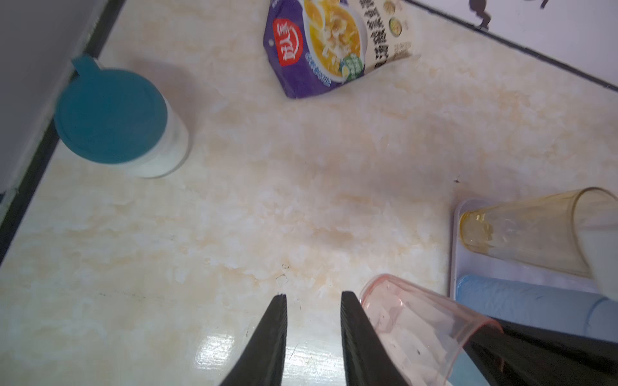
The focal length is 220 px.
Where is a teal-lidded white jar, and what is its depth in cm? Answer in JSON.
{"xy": [119, 119], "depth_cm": 19.3}
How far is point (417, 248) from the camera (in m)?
0.315
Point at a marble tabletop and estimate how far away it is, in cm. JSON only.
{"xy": [267, 206], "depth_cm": 28.4}
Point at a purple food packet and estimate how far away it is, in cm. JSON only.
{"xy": [333, 44], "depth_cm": 33.2}
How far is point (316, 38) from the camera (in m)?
0.328
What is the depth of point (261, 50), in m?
0.321
